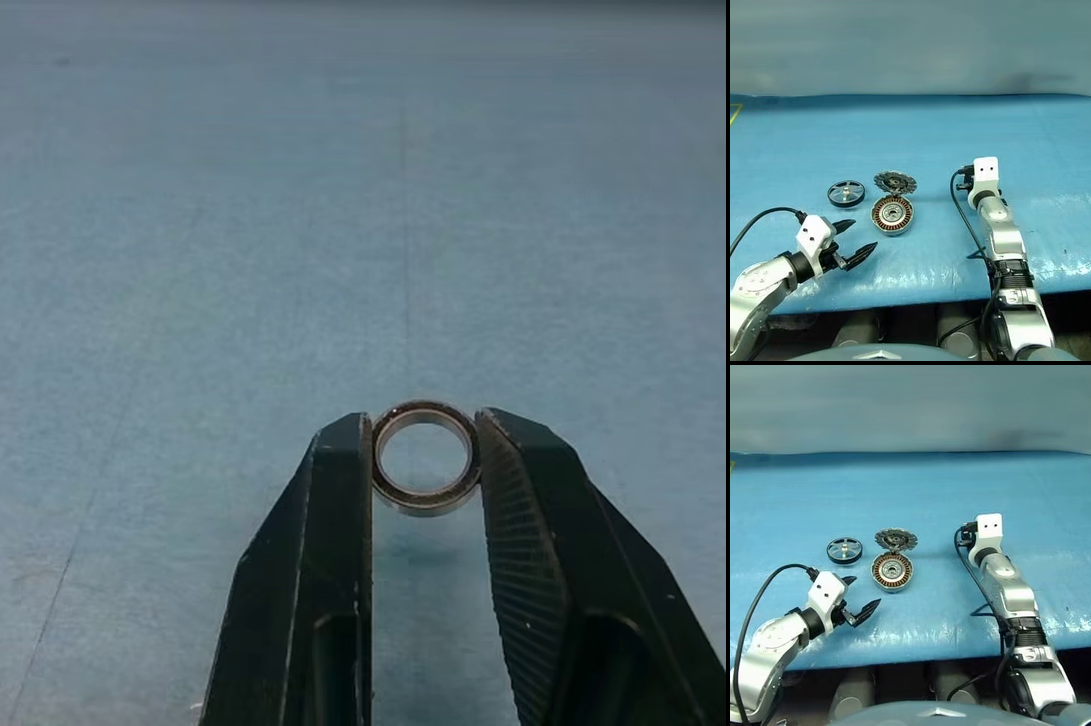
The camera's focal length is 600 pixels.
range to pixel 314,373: 16 cm.
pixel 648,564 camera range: 7 cm.
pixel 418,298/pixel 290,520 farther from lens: Pixel 418,298.
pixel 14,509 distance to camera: 13 cm.
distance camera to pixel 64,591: 12 cm.
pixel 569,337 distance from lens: 17 cm.
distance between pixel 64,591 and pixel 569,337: 14 cm.
